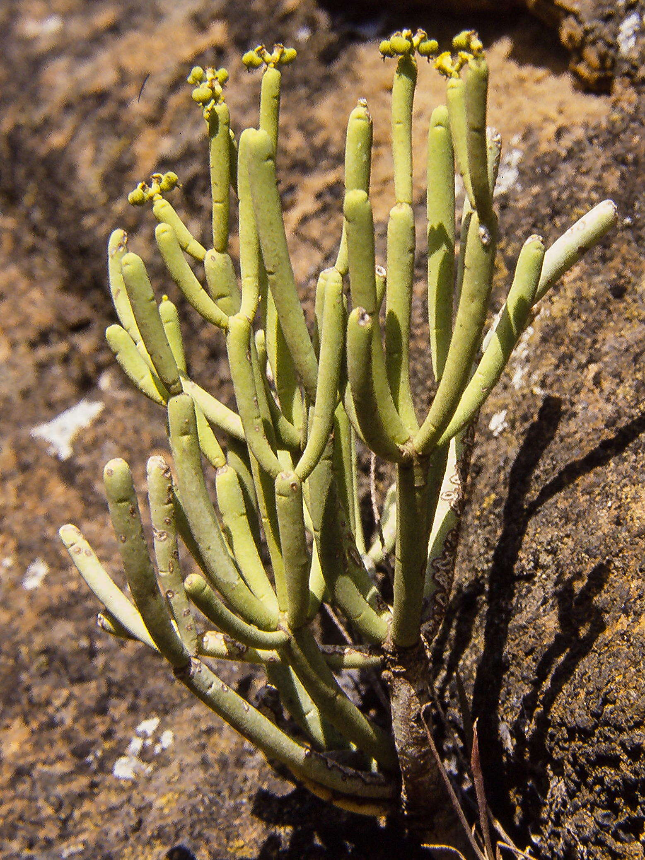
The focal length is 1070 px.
the green cylindrical stem @ <440, 236> span across: 1 cm
max dimension of the succulent plant: 27 cm
the green cylindrical stem @ <440, 236> estimated length: 10 cm
